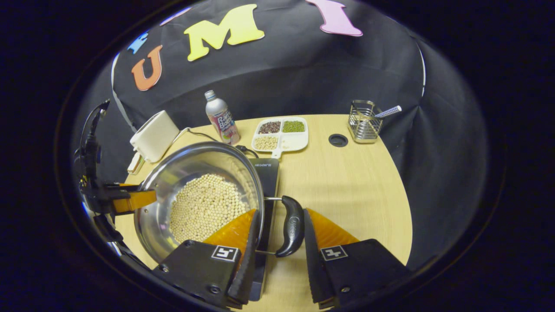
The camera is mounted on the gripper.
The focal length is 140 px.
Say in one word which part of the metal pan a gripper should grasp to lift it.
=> Handle
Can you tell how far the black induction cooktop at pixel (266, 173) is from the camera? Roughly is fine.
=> 26 centimetres
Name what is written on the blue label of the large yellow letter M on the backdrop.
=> The yellow M has no label.
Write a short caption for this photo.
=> Robot gripper near a pan of beans
